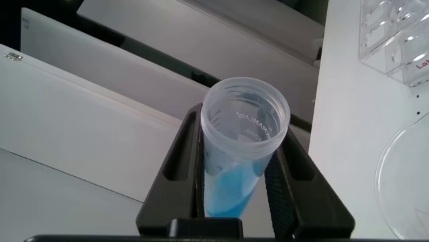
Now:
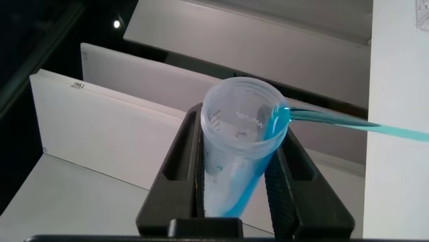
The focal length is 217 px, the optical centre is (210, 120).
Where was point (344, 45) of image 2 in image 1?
[295, 62]
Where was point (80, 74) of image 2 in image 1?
[17, 44]
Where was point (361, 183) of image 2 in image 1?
hidden
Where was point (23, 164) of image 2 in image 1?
out of view
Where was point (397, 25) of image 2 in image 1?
[341, 54]
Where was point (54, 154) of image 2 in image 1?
out of view
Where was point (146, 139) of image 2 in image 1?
[93, 127]
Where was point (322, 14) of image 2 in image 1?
[280, 30]
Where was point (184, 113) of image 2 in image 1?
[139, 104]
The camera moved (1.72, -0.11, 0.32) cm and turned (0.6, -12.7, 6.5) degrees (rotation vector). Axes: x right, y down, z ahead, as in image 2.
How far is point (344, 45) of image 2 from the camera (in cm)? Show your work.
Same point in image 1: (295, 62)
Lens distortion: small
Corrected for the turn = (295, 62) rotated by (-0.6, 12.7, -6.5) degrees = (348, 44)
Disparity in x = 348 - 344 = 4 px, too small to triangulate
Depth ≈ 141.1 cm
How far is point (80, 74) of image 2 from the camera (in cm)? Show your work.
Same point in image 1: (17, 44)
Lens distortion: small
Corrected for the turn = (17, 44) rotated by (-0.6, 12.7, -6.5) degrees = (85, 74)
Disparity in x = 85 - 80 = 5 px, too small to triangulate
Depth ≈ 139.8 cm
